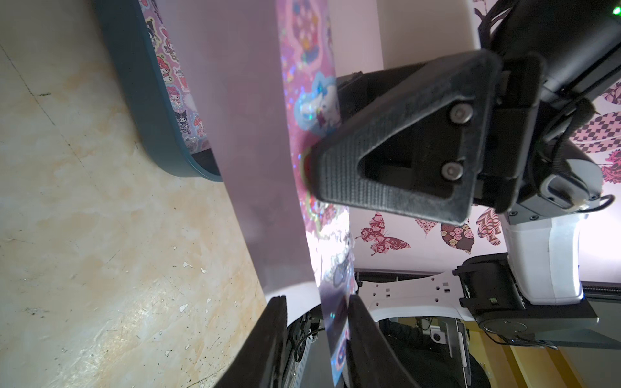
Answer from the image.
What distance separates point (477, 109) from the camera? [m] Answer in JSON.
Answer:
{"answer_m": 0.08}
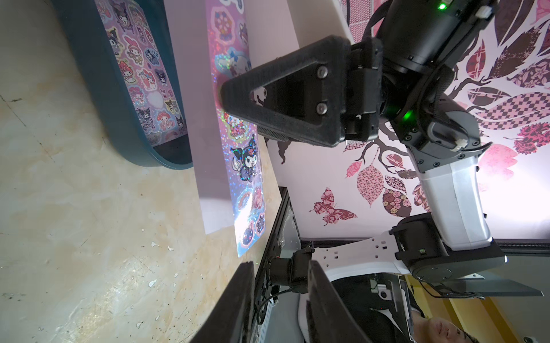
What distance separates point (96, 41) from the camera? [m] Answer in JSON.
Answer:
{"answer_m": 0.16}
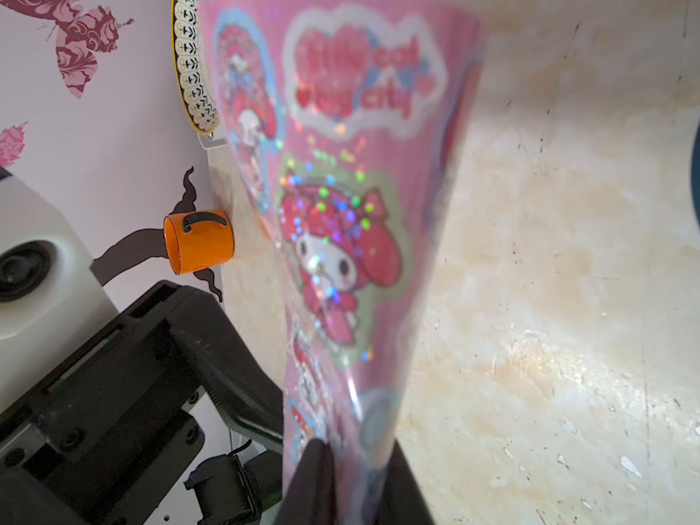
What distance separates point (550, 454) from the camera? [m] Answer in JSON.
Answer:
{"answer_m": 0.26}
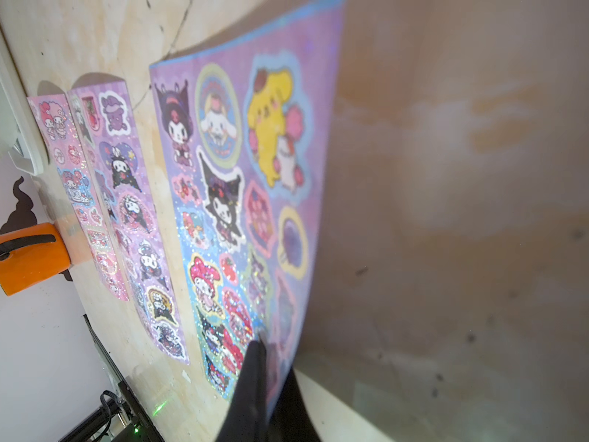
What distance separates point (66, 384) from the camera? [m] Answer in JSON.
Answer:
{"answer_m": 0.55}
